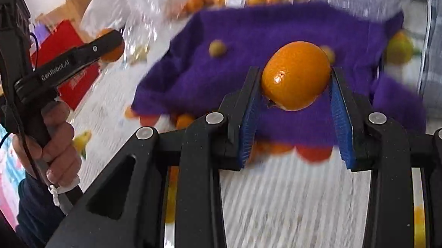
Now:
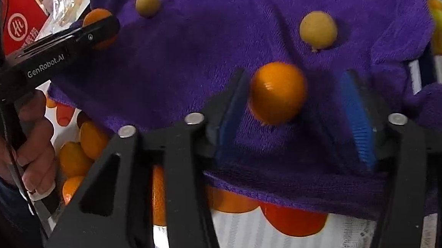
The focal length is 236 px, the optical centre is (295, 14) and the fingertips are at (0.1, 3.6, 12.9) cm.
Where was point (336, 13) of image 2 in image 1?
[335, 47]
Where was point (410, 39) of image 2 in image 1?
[373, 56]
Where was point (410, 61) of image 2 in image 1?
[374, 69]
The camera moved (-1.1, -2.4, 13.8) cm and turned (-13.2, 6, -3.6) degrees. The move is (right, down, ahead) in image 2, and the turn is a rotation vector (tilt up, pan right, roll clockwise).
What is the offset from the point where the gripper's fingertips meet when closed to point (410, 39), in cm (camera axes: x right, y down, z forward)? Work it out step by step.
Same point in image 1: (373, 56)
Lens distortion: too large to triangulate
Estimated depth ≈ 12.9 cm
Right of the camera ≈ 6.9 cm
Down from the camera ≈ 1.5 cm
From the fingertips = (right, down, depth) - fingertips = (6.9, 1.5, 12.9) - (0.1, 3.6, 12.9) = (6.8, -2.1, 0.0) cm
Between the fingers? no
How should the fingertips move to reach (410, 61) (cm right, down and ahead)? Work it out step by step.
Same point in image 1: (374, 69)
Lens distortion: noticeable, but triangulation still works here
Corrected for the turn = (374, 69) rotated by (13.2, -6, 3.6) degrees = (344, 17)
Parallax in x = 344 - 410 = -66 px
Pixels from centre = 344 - 295 = 49 px
Depth = (focal length × move right - pixels from centre × move ahead) / parallax = (236 × (-1.1) - 49 × 13.8) / (-66) = (-259.6 - 676.2) / (-66) = -935.8 / (-66) = 14.2 cm
Right of the camera ≈ 7.7 cm
Down from the camera ≈ 3.2 cm
From the fingertips = (right, down, depth) - fingertips = (7.7, 3.2, 14.2) - (0.1, 3.6, 12.9) = (7.6, -0.4, 1.3) cm
Between the fingers? no
